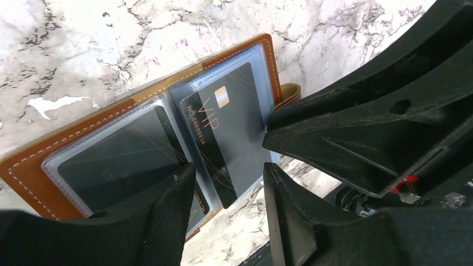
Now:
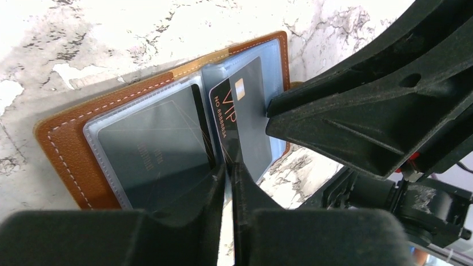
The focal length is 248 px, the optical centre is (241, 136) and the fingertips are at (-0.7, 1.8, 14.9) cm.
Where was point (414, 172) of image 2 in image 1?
[410, 195]
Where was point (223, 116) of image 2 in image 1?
[200, 124]
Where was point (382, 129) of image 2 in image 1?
[378, 148]
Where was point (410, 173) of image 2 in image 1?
[406, 195]
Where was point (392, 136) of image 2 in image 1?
[387, 156]
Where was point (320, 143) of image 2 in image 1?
[316, 157]
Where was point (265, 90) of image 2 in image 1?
[258, 95]
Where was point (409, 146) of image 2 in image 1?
[403, 169]
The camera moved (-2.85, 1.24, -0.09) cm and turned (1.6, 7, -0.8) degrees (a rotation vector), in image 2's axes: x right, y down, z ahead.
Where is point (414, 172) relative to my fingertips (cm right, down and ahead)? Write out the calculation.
Same point in image 1: (410, 195)
Lens distortion: small
Without the rotation = (410, 195) rotated by (-1.6, -7, 0.8) degrees = (369, 200)
Parallax in x = 369 - 414 = -45 px
Pixels from centre = 369 - 241 = 128 px
Depth = (focal length * move right - pixels from centre * move ahead) / parallax = (248 * (-2.85) - 128 * (-0.09)) / (-45) = (-706.8 - (-11.52)) / (-45) = -695.28 / (-45) = 15.5 cm
Right of the camera: about 11.0 cm
Down from the camera: about 2.3 cm
From the fingertips = (right, down, depth) - fingertips = (11.0, 2.3, 15.5) - (-0.7, 1.8, 14.9) = (11.7, 0.5, 0.6) cm
Would closing now pinch that exact spot? no
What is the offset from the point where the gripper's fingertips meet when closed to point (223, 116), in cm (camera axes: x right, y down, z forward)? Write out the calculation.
Same point in image 1: (200, 124)
Lens distortion: small
Without the rotation = (200, 124) rotated by (-1.6, -7, 0.8) degrees = (168, 130)
Parallax in x = 168 - 223 = -55 px
Pixels from centre = 168 - 241 = -73 px
Depth = (focal length * move right - pixels from centre * move ahead) / parallax = (248 * (-2.85) - (-73) * (-0.09)) / (-55) = (-706.8 - 6.57) / (-55) = -713.37 / (-55) = 13.0 cm
Right of the camera = (x - centre x) * depth / focal length = (223 - 241) * 13.0 / 248 = -0.9 cm
Down from the camera = (y - centre y) * depth / focal length = (116 - 136) * 13.0 / 248 = -1.0 cm
From the fingertips = (right, down, depth) - fingertips = (-0.9, -1.0, 13.0) - (-0.7, 1.8, 14.9) = (-0.2, -2.8, -1.9) cm
Would closing now pinch that exact spot? no
